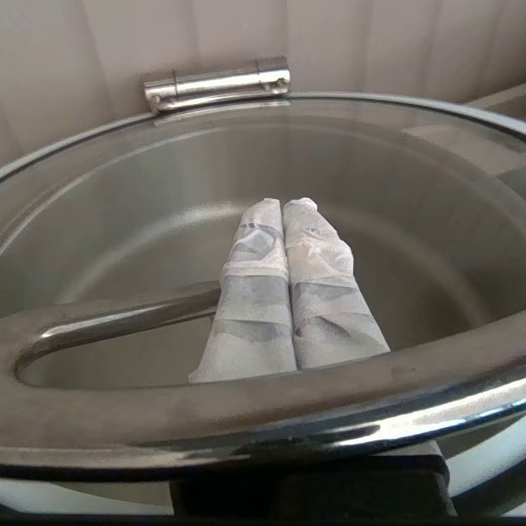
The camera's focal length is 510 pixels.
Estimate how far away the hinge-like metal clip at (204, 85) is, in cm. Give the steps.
Actual size ~ 12.1 cm
Edge pixels: (143, 94), (289, 74)
Size in pixels = sqrt((289 - 143)**2 + (94 - 74)**2) = 147 px
Depth = focal length * actual size / size in pixels = 510 * 12.1 / 147 = 42.0 cm
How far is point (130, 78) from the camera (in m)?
0.409
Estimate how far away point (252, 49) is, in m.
0.429
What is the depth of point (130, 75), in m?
0.407
